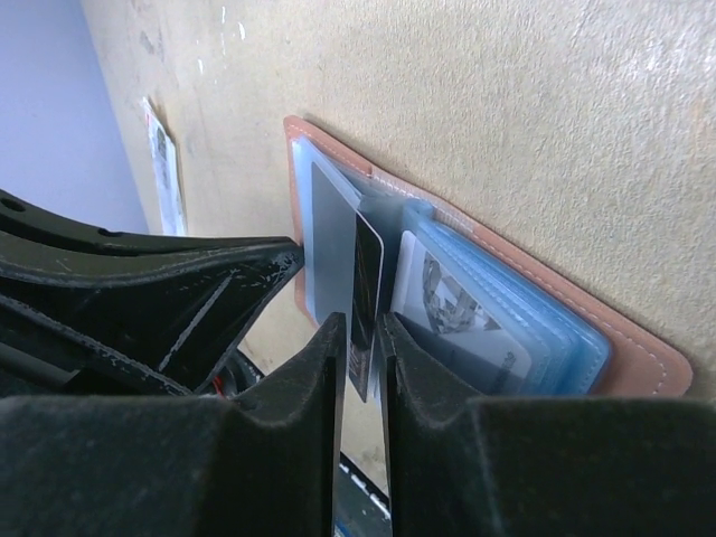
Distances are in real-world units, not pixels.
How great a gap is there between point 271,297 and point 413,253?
0.094 m

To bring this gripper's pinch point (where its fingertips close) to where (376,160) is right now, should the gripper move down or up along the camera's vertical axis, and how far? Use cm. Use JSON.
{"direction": "up", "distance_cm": 5.4}

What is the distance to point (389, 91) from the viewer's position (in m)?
0.132

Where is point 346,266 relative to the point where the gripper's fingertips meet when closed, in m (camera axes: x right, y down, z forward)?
(-0.006, -0.019, 0.013)

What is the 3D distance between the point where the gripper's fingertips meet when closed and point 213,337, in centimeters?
7.9

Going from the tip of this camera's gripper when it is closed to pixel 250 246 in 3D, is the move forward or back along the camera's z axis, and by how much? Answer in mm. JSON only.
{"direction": "forward", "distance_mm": 41}

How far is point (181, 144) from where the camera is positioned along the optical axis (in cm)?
34.5

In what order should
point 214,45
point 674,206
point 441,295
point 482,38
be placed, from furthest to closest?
point 214,45
point 441,295
point 482,38
point 674,206

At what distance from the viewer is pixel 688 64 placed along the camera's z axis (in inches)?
2.82

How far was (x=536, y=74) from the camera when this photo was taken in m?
0.093

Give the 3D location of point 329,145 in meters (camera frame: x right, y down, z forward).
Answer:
(-0.013, -0.048, 0.164)

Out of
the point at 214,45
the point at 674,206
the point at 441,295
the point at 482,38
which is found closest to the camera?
the point at 674,206

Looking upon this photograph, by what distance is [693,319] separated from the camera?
3.25 inches

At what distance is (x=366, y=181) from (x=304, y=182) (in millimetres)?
38

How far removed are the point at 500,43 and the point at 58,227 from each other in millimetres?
163

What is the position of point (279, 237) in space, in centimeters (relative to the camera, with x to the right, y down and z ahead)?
(-4.0, -1.7, 20.2)

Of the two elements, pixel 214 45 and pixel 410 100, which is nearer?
pixel 410 100

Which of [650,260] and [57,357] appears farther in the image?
[57,357]

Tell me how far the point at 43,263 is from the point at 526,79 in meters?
0.152

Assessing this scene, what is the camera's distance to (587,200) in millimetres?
93

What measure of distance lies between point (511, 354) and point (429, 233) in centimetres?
4.0

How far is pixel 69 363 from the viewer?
5.85 inches

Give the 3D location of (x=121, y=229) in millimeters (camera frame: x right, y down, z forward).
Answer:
(-365, -67, 652)

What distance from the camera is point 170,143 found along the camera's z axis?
0.357 m

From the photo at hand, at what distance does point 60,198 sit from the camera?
1.970 ft

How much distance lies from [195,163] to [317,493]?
311 millimetres
